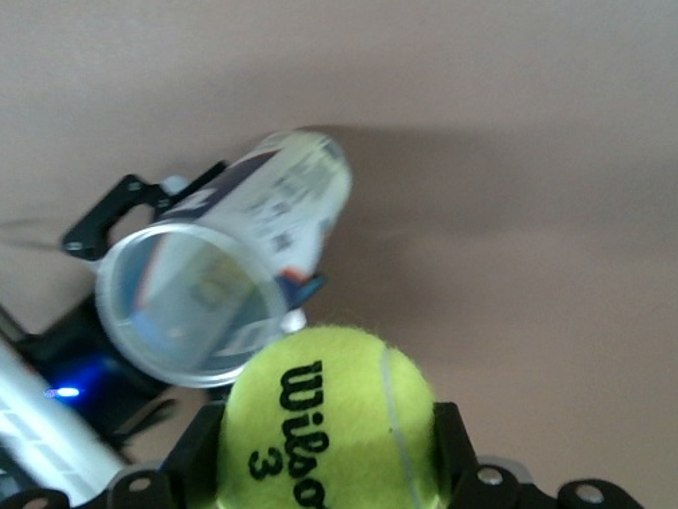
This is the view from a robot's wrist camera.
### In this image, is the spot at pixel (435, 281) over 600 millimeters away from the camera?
No.

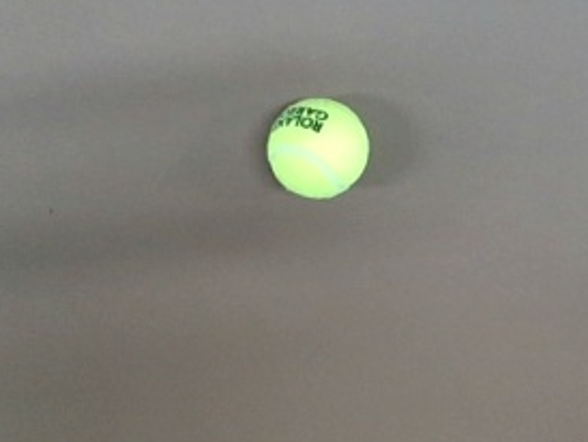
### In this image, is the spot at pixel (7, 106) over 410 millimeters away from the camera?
Yes.

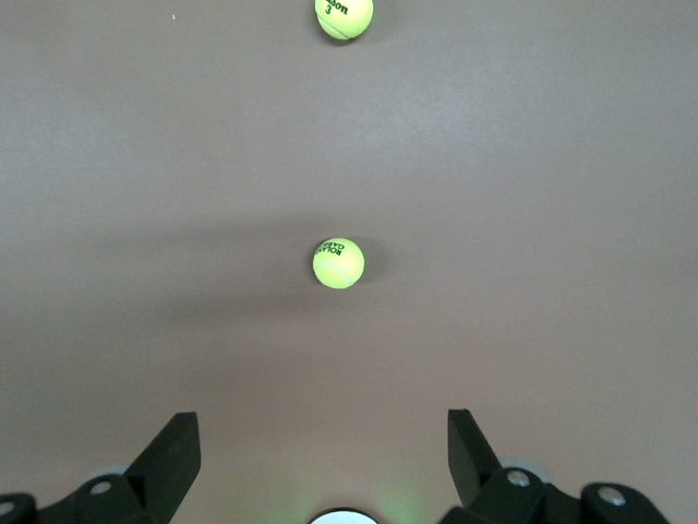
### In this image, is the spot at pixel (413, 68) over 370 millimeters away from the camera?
Yes.

